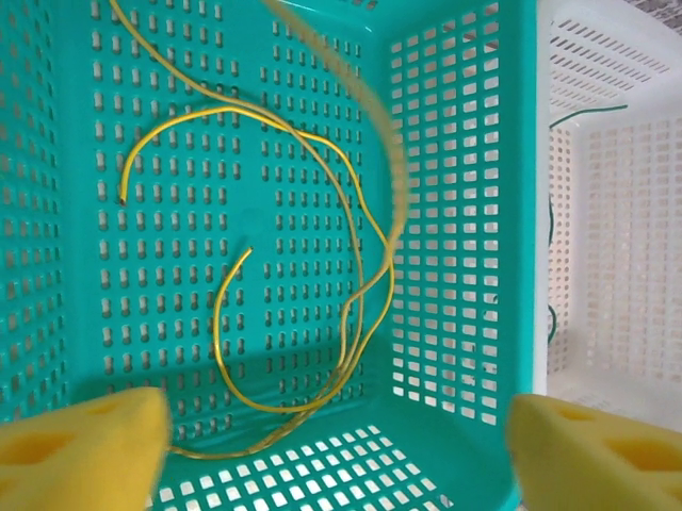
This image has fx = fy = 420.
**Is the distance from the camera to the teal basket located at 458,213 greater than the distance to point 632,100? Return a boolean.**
false

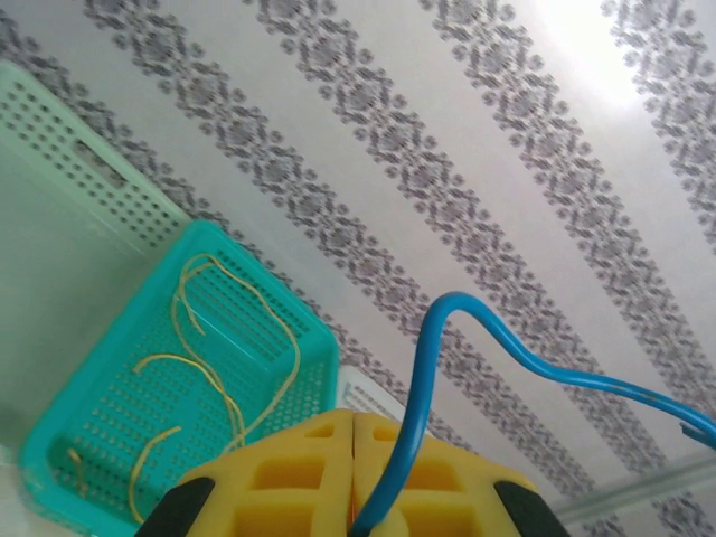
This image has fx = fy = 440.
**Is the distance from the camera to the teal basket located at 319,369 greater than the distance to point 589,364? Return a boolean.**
false

